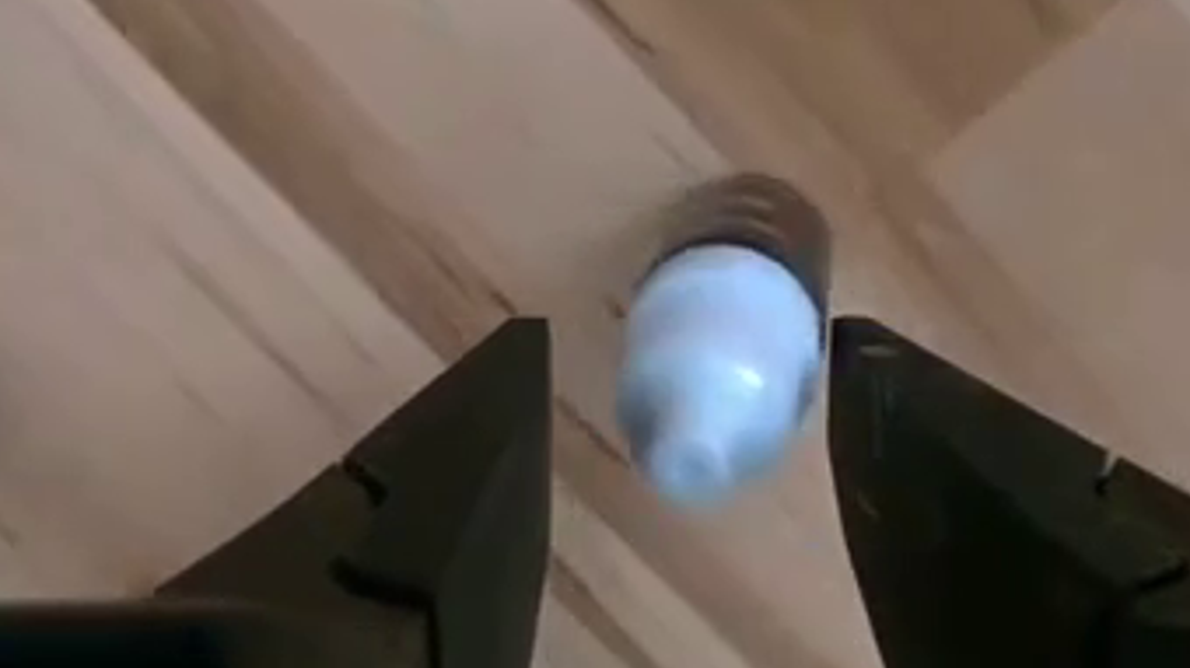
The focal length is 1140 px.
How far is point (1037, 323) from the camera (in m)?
0.12
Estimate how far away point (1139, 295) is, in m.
0.12
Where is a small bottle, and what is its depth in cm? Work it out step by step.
Location: (733, 292)
Endpoints: (628, 330), (820, 349)
Apparent span = sqrt((820 - 628)**2 + (349 - 330)**2) = 193 px
Physical span ~ 1.7 cm
Depth = focal length * physical span / apparent span = 1140 * 1.7 / 193 = 10.0 cm
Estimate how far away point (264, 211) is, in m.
0.14
